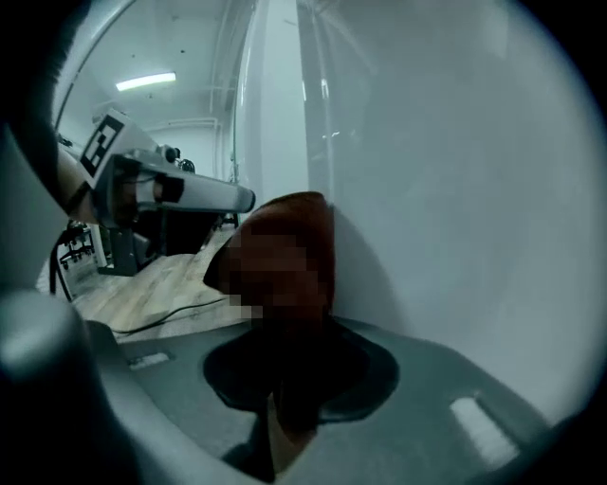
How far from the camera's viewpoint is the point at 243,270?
0.082 m

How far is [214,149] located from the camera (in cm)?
313.5

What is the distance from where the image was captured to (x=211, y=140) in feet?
10.017

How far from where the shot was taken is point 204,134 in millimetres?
2876

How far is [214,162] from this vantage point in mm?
3234

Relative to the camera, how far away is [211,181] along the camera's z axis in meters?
0.090
